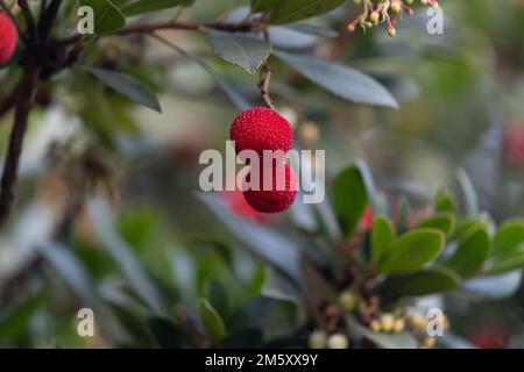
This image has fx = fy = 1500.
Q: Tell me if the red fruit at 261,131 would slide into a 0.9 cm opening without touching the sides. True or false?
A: false
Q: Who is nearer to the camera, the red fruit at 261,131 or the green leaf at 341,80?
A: Going with the red fruit.
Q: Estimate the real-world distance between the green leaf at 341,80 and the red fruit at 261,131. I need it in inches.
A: I'd say 3.5 in.
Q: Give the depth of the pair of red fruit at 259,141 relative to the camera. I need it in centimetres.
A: Roughly 53.2 cm from the viewpoint.
